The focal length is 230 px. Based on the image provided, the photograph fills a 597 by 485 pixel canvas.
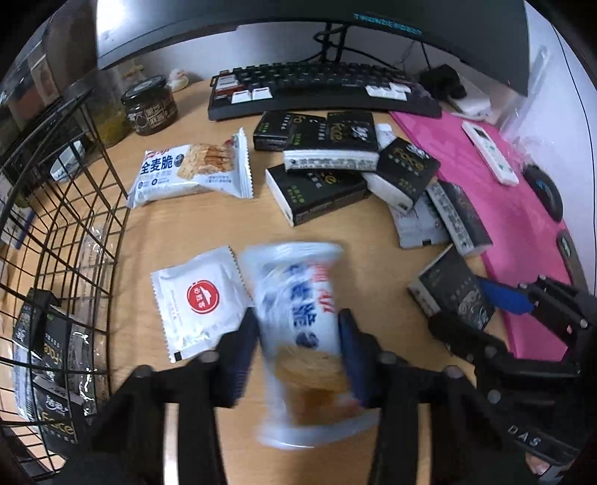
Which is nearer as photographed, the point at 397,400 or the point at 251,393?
the point at 397,400

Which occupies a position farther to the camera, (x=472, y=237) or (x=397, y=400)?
(x=472, y=237)

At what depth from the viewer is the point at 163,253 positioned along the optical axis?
0.151m

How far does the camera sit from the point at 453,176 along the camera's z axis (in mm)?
192

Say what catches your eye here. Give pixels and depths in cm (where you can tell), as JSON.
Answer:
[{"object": "blue-and-white cracker packet", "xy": [299, 310], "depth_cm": 10.6}, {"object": "wire basket", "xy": [67, 209]}, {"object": "tabletop", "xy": [209, 224], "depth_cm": 16.2}, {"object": "white sachet", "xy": [198, 299], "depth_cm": 13.2}]

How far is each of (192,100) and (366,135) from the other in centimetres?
27.7

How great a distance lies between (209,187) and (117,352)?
0.468 ft

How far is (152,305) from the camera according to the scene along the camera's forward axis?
134mm

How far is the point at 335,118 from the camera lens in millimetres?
191

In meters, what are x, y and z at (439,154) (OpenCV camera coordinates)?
(0.164, -0.114, 0.207)

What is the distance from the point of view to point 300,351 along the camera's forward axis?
0.322 ft

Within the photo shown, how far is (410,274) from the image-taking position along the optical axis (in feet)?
0.486

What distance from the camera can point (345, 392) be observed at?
0.297ft

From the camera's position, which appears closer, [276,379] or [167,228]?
[276,379]

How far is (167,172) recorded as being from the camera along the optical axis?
0.505 feet

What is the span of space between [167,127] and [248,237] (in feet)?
0.687

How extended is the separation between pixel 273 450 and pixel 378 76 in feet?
1.360

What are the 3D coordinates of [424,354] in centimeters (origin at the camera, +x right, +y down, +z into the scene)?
(8.4, 6.7, 12.4)
